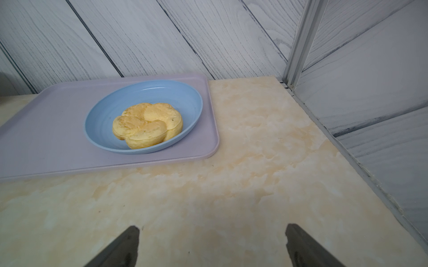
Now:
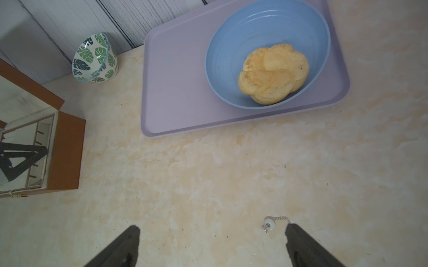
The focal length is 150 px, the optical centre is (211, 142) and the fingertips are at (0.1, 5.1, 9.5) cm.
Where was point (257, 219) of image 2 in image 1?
out of view
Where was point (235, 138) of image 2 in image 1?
[94, 190]
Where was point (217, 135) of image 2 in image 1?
[70, 186]
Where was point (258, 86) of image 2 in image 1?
[127, 128]
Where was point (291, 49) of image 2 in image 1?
[169, 107]
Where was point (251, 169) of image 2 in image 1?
[94, 235]
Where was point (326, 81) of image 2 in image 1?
[202, 139]
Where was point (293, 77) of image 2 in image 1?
[165, 127]
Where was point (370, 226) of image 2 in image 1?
out of view
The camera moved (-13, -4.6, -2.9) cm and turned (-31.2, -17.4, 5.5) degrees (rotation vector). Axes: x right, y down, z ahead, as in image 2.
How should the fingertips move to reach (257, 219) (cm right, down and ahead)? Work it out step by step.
Same point in image 1: out of view, so can't triangulate
Depth ≈ 23.2 cm
Right of the camera ≈ 7.0 cm
Down from the camera ≈ 11.1 cm
Offset = (right, down, depth) − fingertips = (7.0, 11.1, 23.2) − (0.1, 5.1, 9.5) = (6.9, 6.0, 13.7) cm
Would the fingertips close on that exact spot? no
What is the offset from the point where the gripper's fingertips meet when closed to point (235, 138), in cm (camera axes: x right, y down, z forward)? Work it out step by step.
Same point in image 1: (94, 190)
Lens distortion: small
With the camera's turn undone = (94, 190) rotated by (31.2, 17.4, -5.5) degrees = (158, 112)
Disparity in x = 158 − 235 = -77 px
Pixels from centre = 158 − 211 = -53 px
Depth = (focal length × move right − pixels from centre × move ahead) ÷ disparity = (150 × (-13) − (-53) × (-2.9)) ÷ (-77) = (-1950 − 153.7) ÷ (-77) = -2103.7 ÷ (-77) = 27.3 cm
Right of the camera ≈ 4.4 cm
Down from the camera ≈ -0.5 cm
Offset = (right, down, depth) − fingertips = (4.4, -0.5, 27.3) − (0.1, 5.1, 9.5) = (4.3, -5.6, 17.8) cm
Would the fingertips close on that exact spot? no
